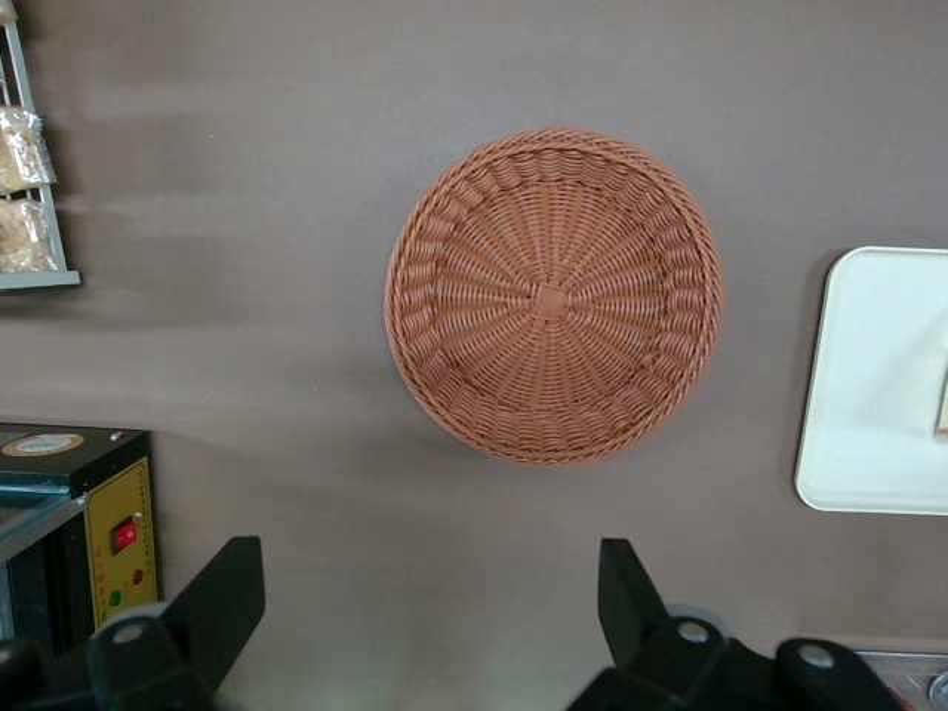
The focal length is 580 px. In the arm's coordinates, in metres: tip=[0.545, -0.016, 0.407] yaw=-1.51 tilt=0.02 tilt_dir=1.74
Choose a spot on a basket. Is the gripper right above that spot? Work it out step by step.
Basket: pixel (556, 294)
Spot straight below the gripper: (472, 348)
Offset right in the image ≈ 0.079 m
Offset up in the image ≈ 0.051 m
Image right, in the arm's axes = (cos(yaw), sin(yaw)) = (cos(-1.51), sin(-1.51)) = (0.061, -0.998)
Image up, in the arm's axes = (-sin(yaw), cos(yaw)) = (0.998, 0.061)
Move = offset right · image right + offset up · image up = 0.079 · (0.061, -0.998) + 0.051 · (0.998, 0.061) = (0.056, -0.076) m
Goal = tip + move = (0.545, -0.016) + (0.056, -0.076) = (0.601, -0.092) m
Distance to move = √(0.056² + (-0.076)²) = 0.094 m
Lined up (within 0.02 m)? 0.094 ≥ 0.02, so no
